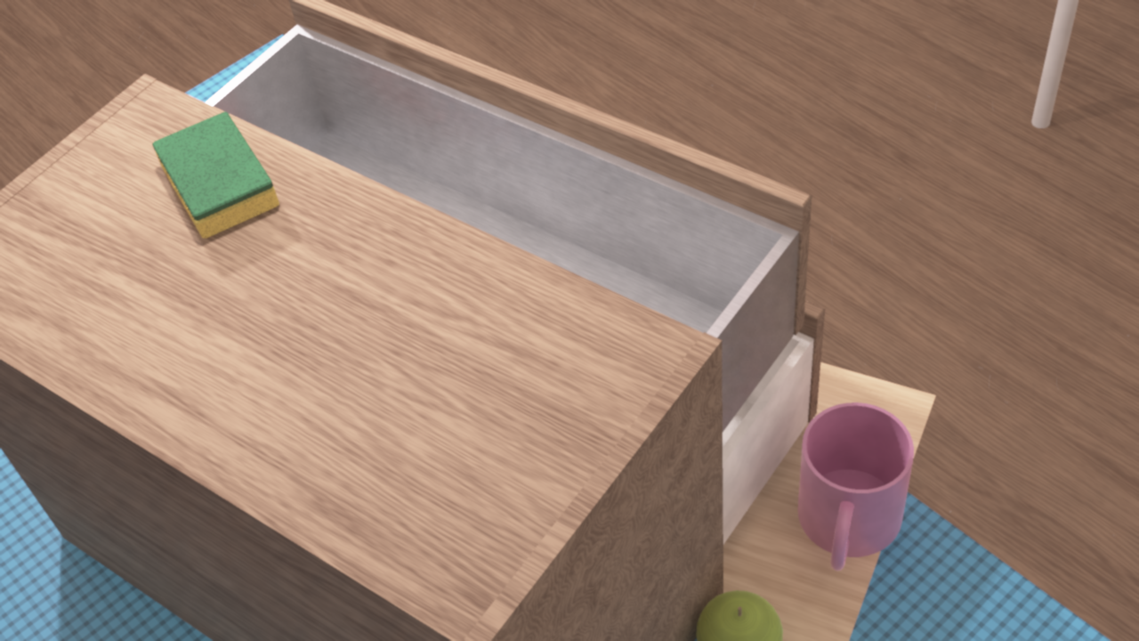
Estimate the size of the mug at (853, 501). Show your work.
Real span ≈ 12.1 cm
Edges: (850, 557), (861, 403)
Apparent span = √((861 - 850)² + (557 - 403)²) = 154 px
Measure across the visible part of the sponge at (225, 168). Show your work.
Real span ≈ 5.7 cm
Edges: (177, 192), (254, 154)
Apparent span = √((254 - 177)² + (192 - 154)²) = 86 px
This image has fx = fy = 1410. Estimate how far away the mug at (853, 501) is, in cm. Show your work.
Distance from the camera = focal length · real span / apparent span = 1410 · 12.1 / 154 = 110.8 cm
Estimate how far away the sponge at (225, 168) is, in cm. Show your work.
Distance from the camera = focal length · real span / apparent span = 1410 · 5.7 / 86 = 93.5 cm
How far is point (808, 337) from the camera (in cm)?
108.8
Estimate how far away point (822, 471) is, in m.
1.144
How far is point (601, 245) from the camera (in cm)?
109.0
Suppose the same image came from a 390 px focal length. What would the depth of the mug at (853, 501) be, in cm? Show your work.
Distance from the camera = focal length · real span / apparent span = 390 · 12.1 / 154 = 30.6 cm
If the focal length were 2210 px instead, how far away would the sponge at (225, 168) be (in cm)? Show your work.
Distance from the camera = focal length · real span / apparent span = 2210 · 5.7 / 86 = 146.5 cm
